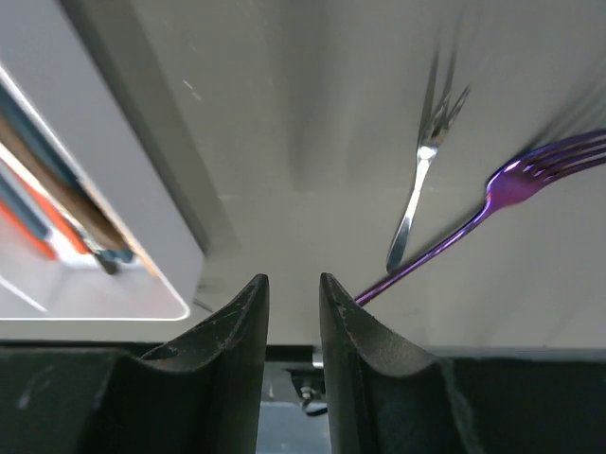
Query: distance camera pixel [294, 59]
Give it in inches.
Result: 5.1 inches
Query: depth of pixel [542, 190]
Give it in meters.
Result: 0.168 meters
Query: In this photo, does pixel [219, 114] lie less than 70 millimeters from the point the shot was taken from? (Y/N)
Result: N
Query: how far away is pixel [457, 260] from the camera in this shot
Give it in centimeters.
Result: 21.3 centimeters
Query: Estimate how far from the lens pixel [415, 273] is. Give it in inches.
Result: 8.9 inches
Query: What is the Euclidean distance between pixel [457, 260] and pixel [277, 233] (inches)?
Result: 4.1 inches
